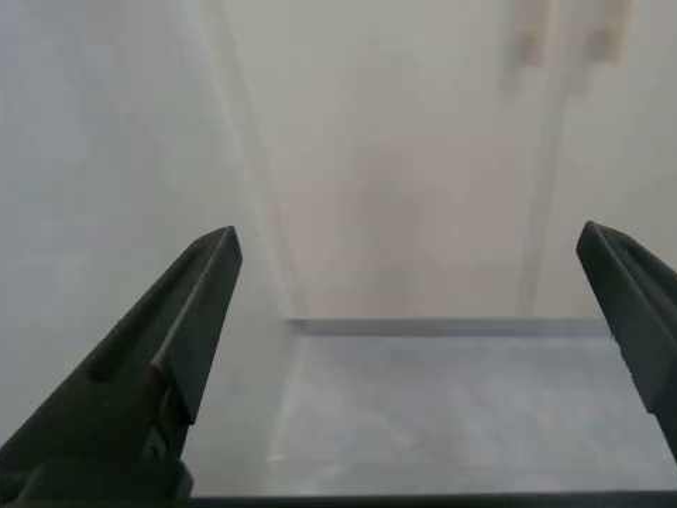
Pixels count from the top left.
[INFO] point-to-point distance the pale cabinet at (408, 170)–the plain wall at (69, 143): 39.4 centimeters
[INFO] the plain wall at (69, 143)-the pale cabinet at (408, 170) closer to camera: the plain wall
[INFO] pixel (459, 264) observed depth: 72.4 centimeters
